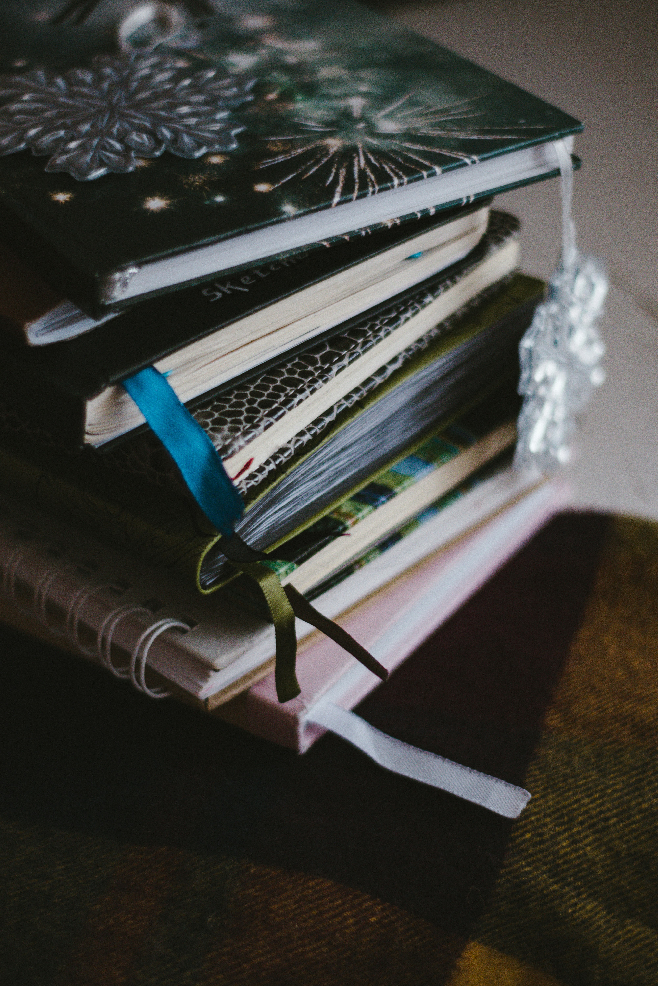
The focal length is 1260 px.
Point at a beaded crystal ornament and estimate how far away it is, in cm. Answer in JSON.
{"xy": [562, 348], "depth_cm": 42.5}
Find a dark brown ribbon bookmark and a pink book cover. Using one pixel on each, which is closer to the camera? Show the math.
Dark brown ribbon bookmark: at (286, 627), depth ≈ 34.2 cm
Pink book cover: at (396, 623), depth ≈ 39.8 cm
Compare the depths: 34.2 < 39.8
Closer: dark brown ribbon bookmark
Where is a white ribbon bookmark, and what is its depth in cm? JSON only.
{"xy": [420, 762], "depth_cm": 35.5}
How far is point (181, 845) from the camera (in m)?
0.341
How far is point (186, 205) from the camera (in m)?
0.330
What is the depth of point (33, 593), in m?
0.387
